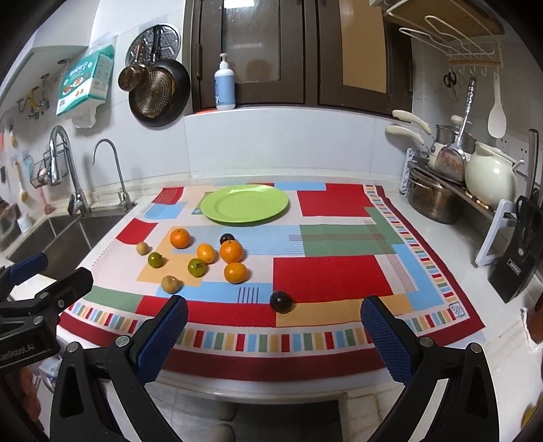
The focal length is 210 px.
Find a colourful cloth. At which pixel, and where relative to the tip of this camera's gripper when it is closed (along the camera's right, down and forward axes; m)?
(333, 275), offset (0.092, 0.030, 0.190)

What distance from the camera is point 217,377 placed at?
0.18m

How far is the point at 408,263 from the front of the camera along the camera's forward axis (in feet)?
1.09

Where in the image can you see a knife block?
(519, 258)

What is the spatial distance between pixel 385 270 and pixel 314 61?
24.34 inches

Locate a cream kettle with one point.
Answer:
(490, 179)

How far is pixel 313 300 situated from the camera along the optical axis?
27.8 centimetres

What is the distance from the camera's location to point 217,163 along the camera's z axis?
1.980ft

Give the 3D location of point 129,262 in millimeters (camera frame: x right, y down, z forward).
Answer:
(-285, 57, 336)

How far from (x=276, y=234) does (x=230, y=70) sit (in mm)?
491

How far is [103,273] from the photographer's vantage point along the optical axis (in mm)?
302

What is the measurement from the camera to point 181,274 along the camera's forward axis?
0.32 metres

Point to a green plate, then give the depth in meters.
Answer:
[244,203], 0.534 meters

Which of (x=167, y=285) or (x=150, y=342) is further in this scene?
(x=167, y=285)

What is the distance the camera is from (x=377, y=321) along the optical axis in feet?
0.28

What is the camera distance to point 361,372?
0.18 m

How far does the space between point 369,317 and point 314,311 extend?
0.18 meters

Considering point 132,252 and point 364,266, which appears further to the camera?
point 132,252

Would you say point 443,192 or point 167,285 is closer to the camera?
point 167,285

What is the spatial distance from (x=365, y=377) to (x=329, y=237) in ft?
0.91

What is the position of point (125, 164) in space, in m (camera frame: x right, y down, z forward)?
(-0.541, -0.250, 0.585)
